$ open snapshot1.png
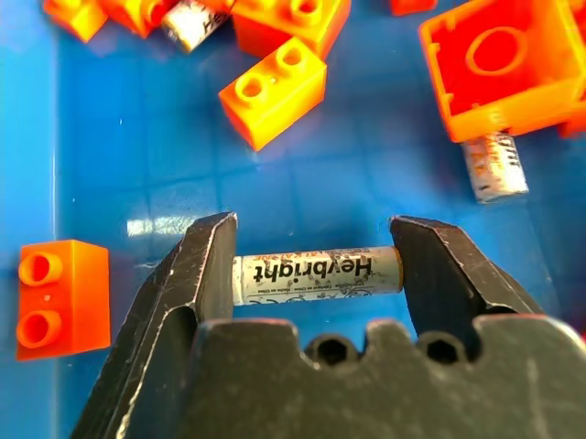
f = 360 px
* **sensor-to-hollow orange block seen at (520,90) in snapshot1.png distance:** 10 centimetres.
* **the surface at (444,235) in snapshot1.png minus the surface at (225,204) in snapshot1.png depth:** -4 centimetres.
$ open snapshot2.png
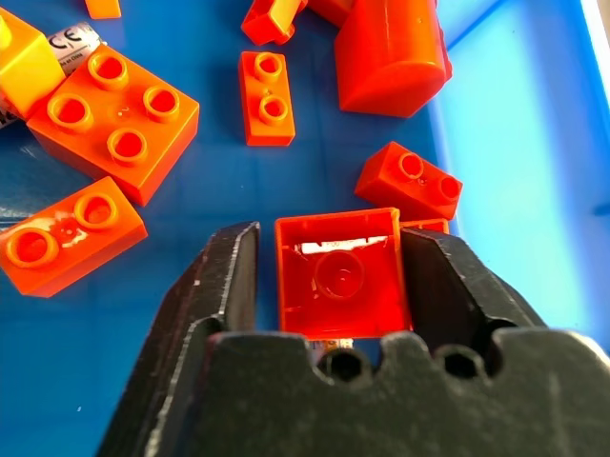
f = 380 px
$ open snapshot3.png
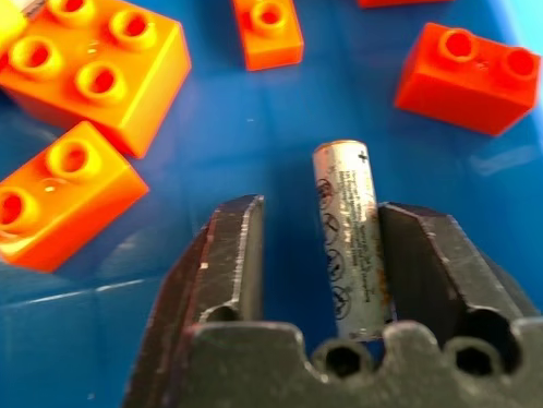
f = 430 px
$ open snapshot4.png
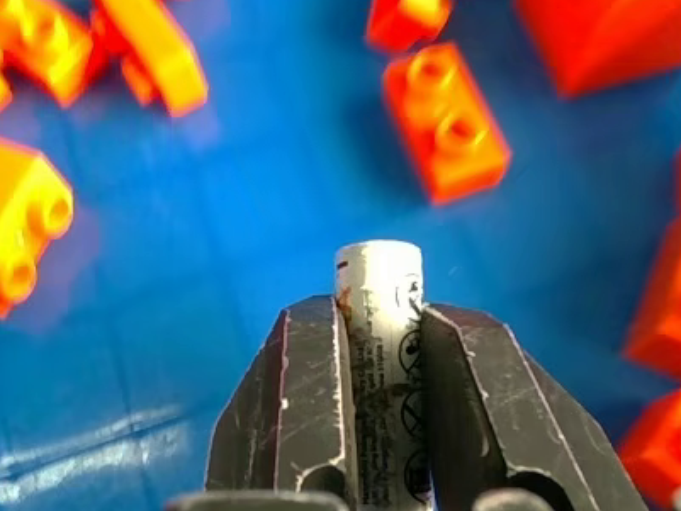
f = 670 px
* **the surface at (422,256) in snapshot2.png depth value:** 10 centimetres.
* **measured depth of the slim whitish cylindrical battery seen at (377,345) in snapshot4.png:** 9 centimetres.
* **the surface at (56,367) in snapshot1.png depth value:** 11 centimetres.
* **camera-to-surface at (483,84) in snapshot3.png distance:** 10 centimetres.
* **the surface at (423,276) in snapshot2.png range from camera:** 9 centimetres.
